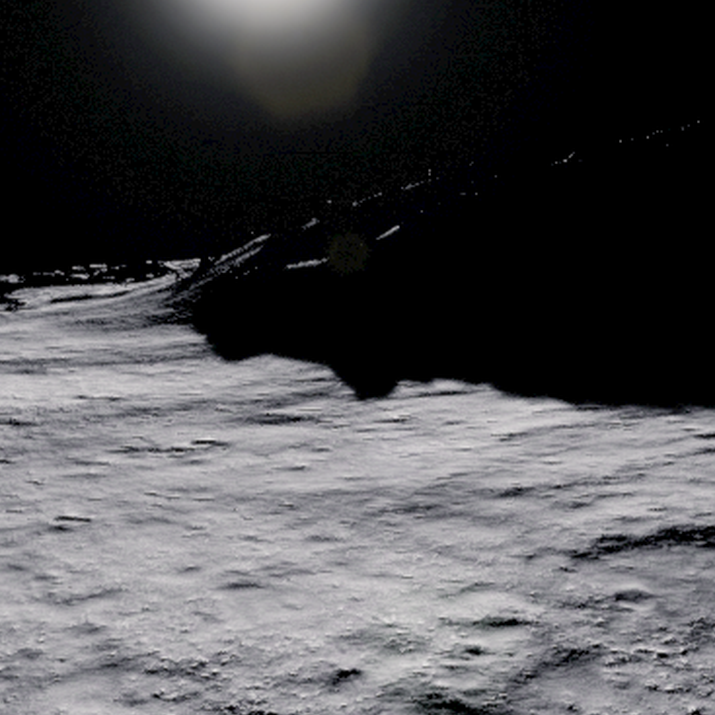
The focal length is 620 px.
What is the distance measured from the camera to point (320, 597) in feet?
32.2

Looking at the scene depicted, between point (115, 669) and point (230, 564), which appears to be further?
point (230, 564)

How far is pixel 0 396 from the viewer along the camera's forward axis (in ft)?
90.1

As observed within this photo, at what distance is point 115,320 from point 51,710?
55.2 metres

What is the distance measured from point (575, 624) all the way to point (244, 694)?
453 cm

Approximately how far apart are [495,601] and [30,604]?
7.19 meters

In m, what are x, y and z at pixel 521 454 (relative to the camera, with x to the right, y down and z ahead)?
(4.09, 2.46, 15.58)

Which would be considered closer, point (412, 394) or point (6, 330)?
point (412, 394)

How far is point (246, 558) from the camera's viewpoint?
11267mm

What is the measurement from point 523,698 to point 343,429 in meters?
12.6

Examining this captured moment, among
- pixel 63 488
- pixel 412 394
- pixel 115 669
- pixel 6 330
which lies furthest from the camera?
pixel 6 330

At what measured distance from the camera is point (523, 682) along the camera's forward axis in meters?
7.55

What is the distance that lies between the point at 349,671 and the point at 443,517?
4901mm

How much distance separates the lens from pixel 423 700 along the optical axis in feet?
24.1

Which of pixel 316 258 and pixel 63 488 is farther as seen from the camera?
pixel 316 258

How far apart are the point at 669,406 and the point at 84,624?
1561 centimetres

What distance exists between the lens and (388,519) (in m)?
12.6

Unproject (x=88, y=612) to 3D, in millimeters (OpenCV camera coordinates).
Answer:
(-4065, 3875, 9623)

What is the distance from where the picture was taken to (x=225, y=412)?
75.4 feet

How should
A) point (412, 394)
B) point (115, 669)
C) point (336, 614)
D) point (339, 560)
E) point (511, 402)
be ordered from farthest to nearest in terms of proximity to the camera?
point (412, 394)
point (511, 402)
point (339, 560)
point (336, 614)
point (115, 669)

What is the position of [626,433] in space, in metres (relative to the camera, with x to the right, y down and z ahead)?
(6.99, 2.00, 16.13)

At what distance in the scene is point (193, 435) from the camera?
20.0 m

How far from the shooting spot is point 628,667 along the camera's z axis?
7722 millimetres
